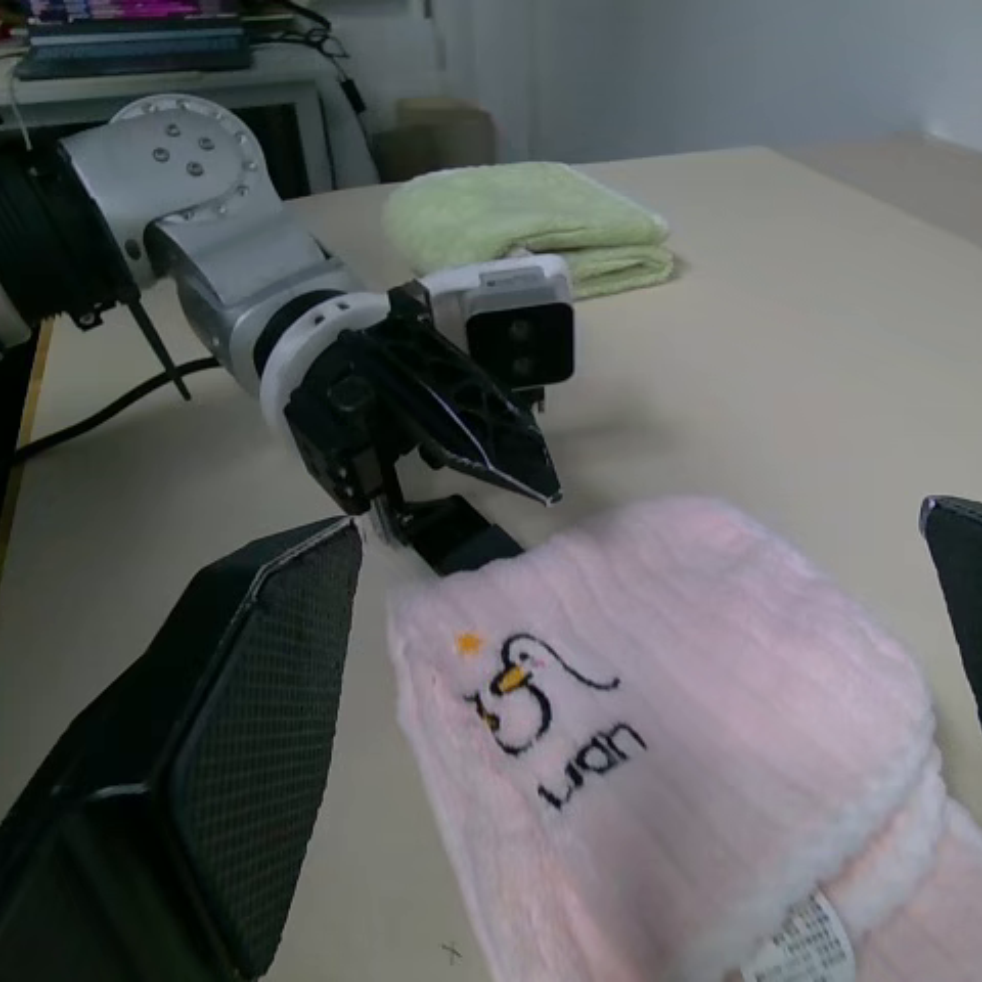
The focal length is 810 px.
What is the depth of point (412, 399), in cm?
23.1
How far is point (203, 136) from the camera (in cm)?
29.3
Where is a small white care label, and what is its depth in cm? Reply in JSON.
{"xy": [811, 950], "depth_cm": 18.9}
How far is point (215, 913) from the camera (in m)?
0.061
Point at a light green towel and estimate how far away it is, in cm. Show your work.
Position in the image: (465, 215)
Endpoints: (386, 202), (661, 245)
Size in the image = √((661 − 386)² + (245 − 202)²) = 278 px
Physical size ≈ 17.5 cm
Distance from the camera = focal length × physical size ÷ size in the image = 810 × 17.5 ÷ 278 = 51.0 cm
